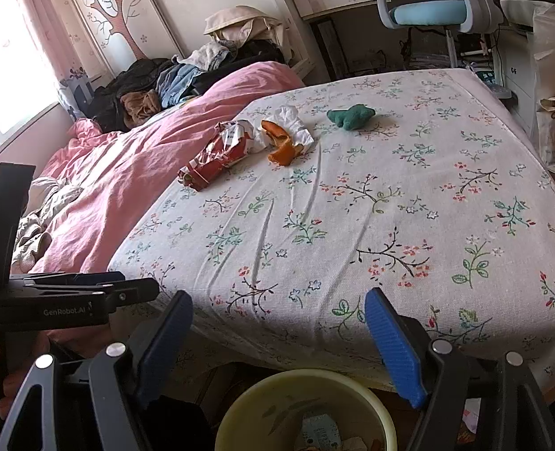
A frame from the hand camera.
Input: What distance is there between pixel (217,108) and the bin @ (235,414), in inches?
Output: approx 23.2 inches
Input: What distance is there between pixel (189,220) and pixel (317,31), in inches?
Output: approx 47.8 inches
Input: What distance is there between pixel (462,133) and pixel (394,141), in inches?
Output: approx 3.3 inches
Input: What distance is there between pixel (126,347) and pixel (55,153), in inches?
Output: approx 60.0 inches
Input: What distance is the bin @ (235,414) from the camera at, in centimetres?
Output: Maybe 28.3 centimetres.
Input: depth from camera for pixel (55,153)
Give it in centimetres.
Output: I'd say 103.6 centimetres.
